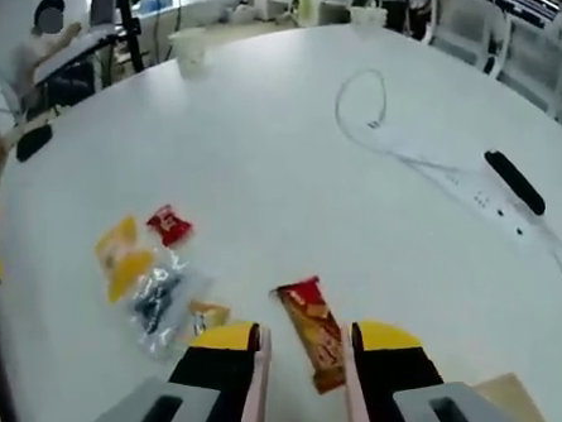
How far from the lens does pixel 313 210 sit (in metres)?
0.24

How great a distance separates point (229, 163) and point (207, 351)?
0.762ft

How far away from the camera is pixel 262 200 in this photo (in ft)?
0.82

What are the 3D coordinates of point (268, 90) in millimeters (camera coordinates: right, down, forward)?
(-23, -189, 392)

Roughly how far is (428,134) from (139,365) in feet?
1.36

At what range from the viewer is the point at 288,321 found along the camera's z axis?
7.10 inches

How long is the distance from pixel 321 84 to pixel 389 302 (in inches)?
14.12

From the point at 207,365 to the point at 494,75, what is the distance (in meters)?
1.84

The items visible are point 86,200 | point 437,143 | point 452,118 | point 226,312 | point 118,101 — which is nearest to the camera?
point 226,312

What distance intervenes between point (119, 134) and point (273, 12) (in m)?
4.54

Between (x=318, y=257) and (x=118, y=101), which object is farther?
(x=118, y=101)

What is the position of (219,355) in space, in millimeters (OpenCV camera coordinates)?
(-21, 46, 75)

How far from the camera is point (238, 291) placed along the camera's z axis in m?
0.20

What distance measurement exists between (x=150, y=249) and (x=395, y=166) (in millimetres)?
262

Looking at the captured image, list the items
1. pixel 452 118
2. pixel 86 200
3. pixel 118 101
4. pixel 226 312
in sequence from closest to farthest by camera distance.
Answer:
pixel 226 312
pixel 86 200
pixel 452 118
pixel 118 101

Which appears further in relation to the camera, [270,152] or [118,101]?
[118,101]

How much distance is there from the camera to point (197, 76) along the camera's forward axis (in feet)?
1.46

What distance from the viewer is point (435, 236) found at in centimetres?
21.8

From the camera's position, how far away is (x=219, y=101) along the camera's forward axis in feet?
1.23

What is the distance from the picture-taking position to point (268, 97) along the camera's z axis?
0.38 meters

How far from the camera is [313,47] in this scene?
21.41 inches

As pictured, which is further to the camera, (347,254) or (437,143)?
(437,143)

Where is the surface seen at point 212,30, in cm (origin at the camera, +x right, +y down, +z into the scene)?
(-116.1, -283.5, 347.6)
